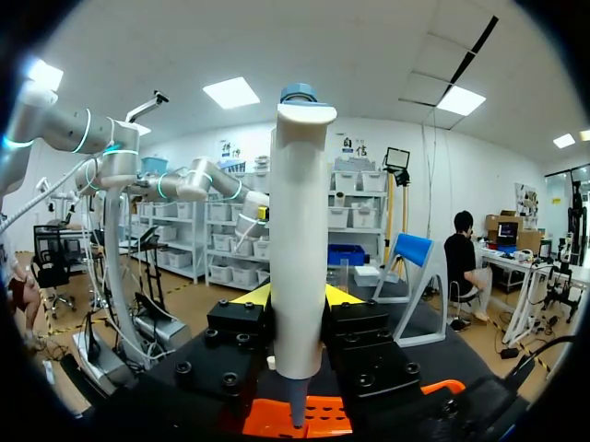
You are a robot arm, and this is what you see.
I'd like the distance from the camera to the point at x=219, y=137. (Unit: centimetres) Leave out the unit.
310.3
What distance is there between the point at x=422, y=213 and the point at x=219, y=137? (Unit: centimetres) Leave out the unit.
357.0
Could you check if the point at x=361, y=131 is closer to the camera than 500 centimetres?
Yes.
